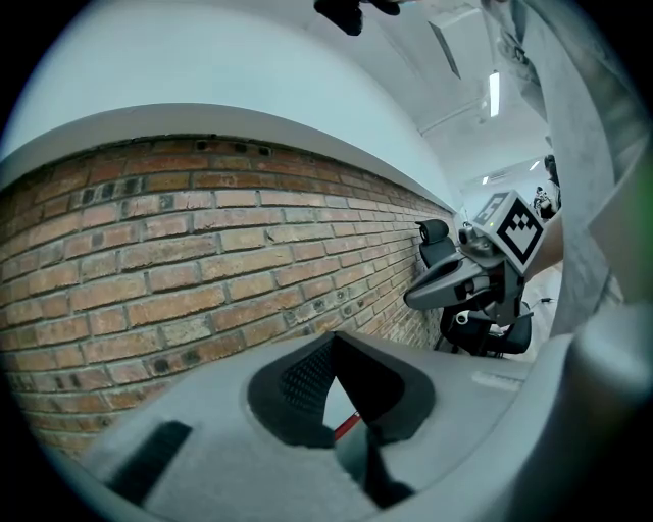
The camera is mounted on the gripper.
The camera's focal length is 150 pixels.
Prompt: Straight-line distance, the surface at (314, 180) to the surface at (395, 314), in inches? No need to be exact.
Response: 29 in

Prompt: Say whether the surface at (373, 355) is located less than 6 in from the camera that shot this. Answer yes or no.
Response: yes

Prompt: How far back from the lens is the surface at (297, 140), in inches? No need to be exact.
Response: 16 in

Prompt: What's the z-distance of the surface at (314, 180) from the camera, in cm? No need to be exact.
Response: 54 cm

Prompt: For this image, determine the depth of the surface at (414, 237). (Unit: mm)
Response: 1060 mm

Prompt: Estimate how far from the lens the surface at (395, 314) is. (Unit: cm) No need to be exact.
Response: 74 cm

